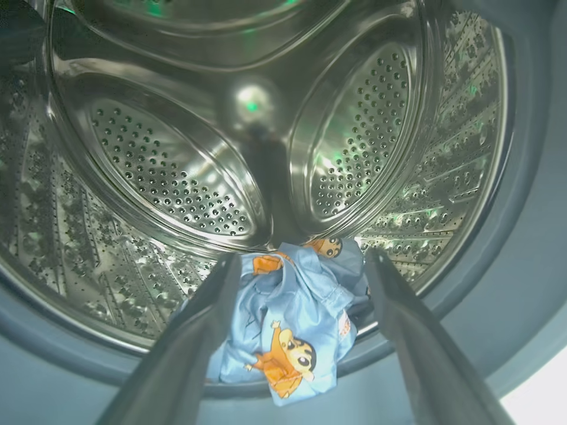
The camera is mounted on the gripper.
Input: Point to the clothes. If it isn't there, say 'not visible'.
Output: (287, 319)
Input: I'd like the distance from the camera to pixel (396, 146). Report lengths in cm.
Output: around 41.4cm
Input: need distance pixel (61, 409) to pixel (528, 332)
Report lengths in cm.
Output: around 24.7cm
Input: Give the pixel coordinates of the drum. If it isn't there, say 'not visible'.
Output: (170, 177)
